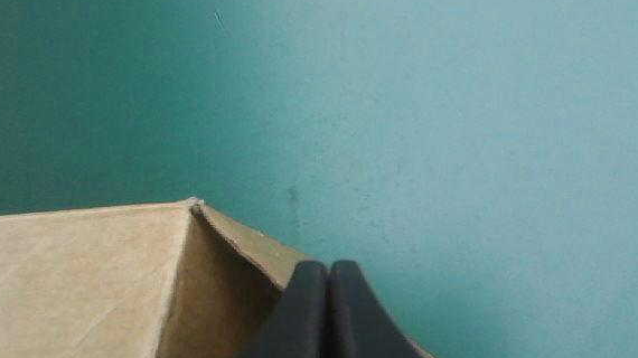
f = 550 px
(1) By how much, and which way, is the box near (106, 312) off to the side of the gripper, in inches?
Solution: That's 2.2in left.
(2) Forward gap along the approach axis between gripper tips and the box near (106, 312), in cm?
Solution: 1.7cm forward.
